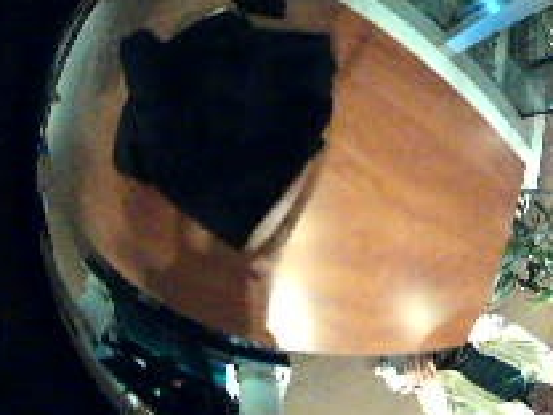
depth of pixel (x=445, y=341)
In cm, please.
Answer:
34.5 centimetres from the camera.
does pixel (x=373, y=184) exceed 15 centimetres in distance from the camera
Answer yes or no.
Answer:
Yes
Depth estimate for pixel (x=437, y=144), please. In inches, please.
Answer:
Approximately 10.8 inches.
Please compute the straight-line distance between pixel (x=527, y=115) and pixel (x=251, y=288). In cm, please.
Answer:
About 142.5 centimetres, straight-line.
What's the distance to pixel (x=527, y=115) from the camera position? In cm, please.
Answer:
37.6 centimetres from the camera.
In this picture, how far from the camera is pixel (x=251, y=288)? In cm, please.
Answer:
The camera is 33.6 centimetres from pixel (x=251, y=288).
